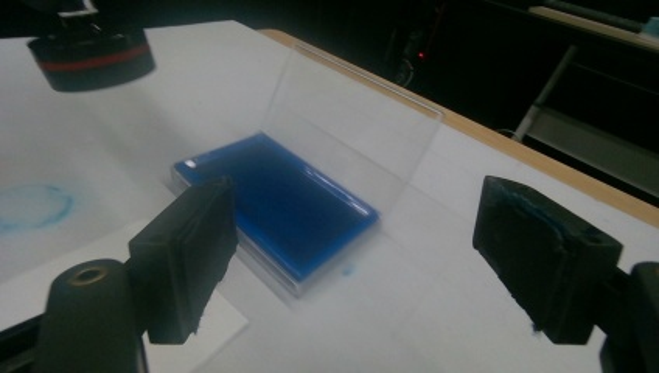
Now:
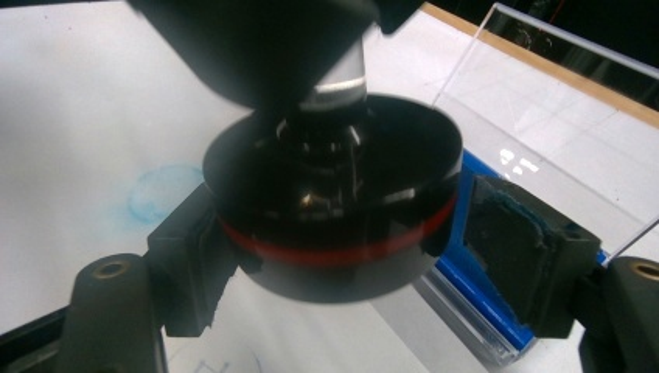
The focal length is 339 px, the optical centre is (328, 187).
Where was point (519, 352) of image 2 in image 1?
[301, 283]
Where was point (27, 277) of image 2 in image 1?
out of view
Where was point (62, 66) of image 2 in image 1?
out of view
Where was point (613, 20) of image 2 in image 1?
[469, 51]
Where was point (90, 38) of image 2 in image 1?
out of view
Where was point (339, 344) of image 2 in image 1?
hidden
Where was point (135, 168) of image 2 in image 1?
out of view
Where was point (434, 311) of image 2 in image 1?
[250, 270]
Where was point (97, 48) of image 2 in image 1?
out of view
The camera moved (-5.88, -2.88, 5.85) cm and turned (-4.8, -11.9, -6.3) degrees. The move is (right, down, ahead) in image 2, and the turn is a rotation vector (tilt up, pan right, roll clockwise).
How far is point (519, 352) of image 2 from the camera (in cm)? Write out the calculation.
Same point in image 1: (301, 283)
Lens distortion: small
Without the rotation = (301, 283) rotated by (4.8, 11.9, 6.3) degrees = (363, 253)
Disparity in x = 363 − 519 = -156 px
Pixels from centre = 363 − 328 = 35 px
Depth = (focal length × move right − pixels from centre × move ahead) ÷ disparity = (339 × (-5.88) − 35 × 5.85) ÷ (-156) = (-1993.32 − 204.75) ÷ (-156) = -2198.07 ÷ (-156) = 14.1 cm
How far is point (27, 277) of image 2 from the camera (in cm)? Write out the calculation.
Same point in image 1: out of view, so can't triangulate
Depth by eye ≈ 14.9 cm
